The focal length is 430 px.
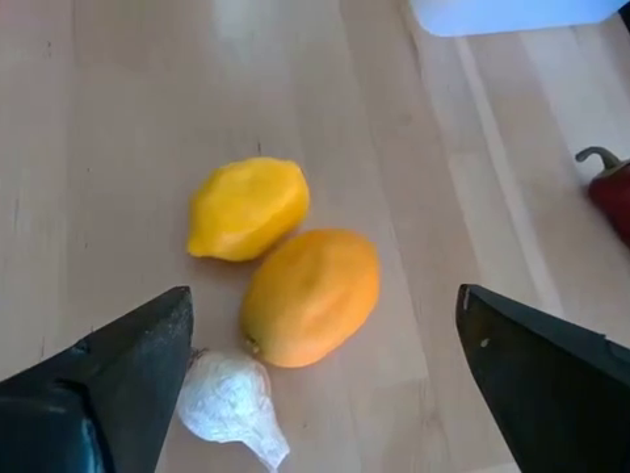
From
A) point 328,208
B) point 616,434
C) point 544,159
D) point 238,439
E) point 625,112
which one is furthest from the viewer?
point 625,112

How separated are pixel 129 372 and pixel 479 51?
0.34 meters

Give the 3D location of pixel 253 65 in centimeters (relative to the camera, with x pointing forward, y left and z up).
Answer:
(28.4, 4.1, 11.5)

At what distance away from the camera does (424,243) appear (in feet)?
0.86

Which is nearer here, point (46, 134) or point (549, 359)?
point (549, 359)

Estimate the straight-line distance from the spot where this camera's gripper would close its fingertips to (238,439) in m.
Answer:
0.11

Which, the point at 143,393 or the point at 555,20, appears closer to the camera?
the point at 143,393

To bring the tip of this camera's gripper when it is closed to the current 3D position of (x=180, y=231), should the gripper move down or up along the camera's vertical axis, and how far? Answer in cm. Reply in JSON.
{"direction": "up", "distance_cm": 2.1}

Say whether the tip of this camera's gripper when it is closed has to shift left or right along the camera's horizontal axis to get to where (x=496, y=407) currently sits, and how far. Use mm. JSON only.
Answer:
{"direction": "right", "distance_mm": 36}

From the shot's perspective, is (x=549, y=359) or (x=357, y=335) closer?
(x=549, y=359)

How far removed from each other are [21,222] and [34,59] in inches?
4.36

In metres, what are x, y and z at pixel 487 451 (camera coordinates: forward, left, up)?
(0.230, -0.090, -0.112)

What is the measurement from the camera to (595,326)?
267 millimetres

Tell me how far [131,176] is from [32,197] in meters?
0.06

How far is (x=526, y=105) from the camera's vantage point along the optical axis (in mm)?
318

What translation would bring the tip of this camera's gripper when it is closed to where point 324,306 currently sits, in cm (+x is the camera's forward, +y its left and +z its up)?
(7.7, -0.2, -1.2)

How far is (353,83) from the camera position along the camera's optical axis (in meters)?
0.29

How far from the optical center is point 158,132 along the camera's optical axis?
25.4cm

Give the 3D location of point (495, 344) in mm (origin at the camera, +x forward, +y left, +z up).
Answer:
(91, -37, -22)

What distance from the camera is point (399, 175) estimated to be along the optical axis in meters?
0.28

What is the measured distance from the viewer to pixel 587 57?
0.35m

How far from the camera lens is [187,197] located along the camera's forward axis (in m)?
0.24

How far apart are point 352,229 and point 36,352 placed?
181 millimetres

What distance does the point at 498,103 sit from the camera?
0.31 metres

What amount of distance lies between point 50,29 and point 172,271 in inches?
7.27

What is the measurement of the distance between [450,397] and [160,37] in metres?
0.28

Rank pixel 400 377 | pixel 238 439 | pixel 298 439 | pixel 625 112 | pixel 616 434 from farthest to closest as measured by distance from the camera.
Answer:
1. pixel 625 112
2. pixel 400 377
3. pixel 298 439
4. pixel 238 439
5. pixel 616 434
